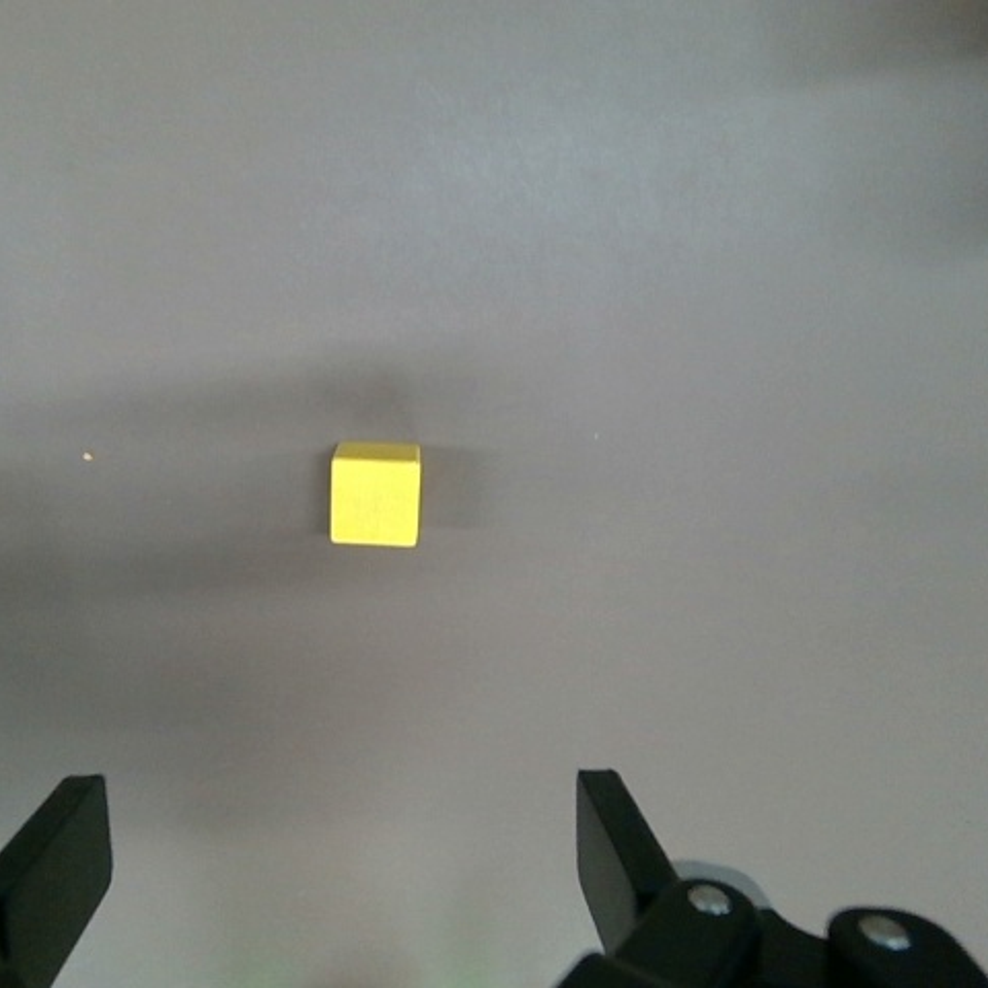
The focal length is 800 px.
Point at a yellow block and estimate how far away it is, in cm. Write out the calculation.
Location: (375, 474)
Edges: (376, 443), (376, 544)
Apparent size = 544 − 443 = 101 px
Physical size ≈ 5.9 cm
Distance = focal length × physical size / apparent size = 800 × 5.9 / 101 = 46.7 cm
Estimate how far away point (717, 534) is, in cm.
49.5
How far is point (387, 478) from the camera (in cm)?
44.7
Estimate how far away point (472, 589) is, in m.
0.510
